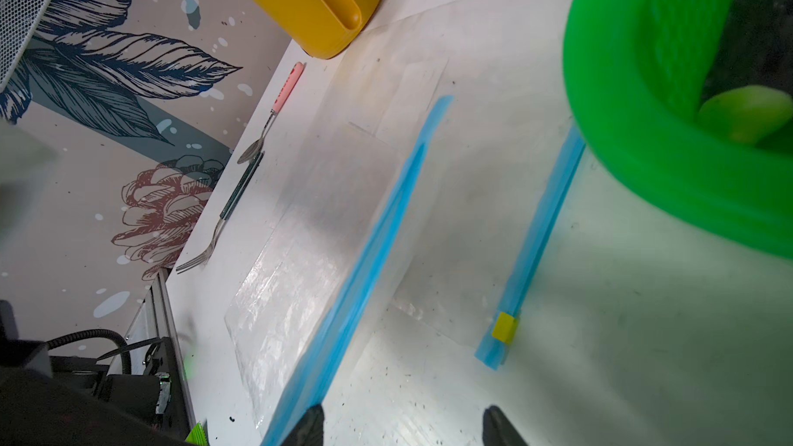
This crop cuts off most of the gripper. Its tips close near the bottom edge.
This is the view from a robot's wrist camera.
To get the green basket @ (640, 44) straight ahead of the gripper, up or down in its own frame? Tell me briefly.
Move the gripper up.

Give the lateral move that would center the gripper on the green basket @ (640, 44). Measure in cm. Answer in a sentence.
The horizontal offset in the image from the tool tip to the green basket @ (640, 44) is 6.8 cm right.

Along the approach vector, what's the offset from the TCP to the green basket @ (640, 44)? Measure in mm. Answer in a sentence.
Only counting the approach direction, the green basket @ (640, 44) is forward of the fingertip plane by 38 mm.

